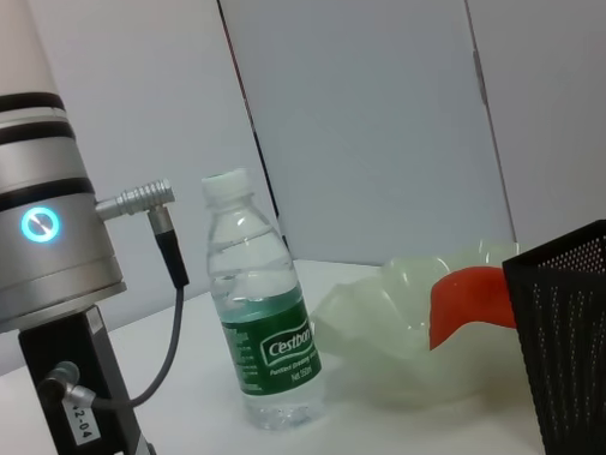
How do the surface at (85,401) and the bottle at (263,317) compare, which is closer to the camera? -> the surface at (85,401)
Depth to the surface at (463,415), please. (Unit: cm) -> Close to 44.7 cm.
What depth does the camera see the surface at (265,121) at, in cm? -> Looks like 96.2 cm.
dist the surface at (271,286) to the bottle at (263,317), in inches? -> It comes to 0.8 in.
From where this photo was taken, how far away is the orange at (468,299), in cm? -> Roughly 47.2 cm.
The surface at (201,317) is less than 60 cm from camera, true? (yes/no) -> No.
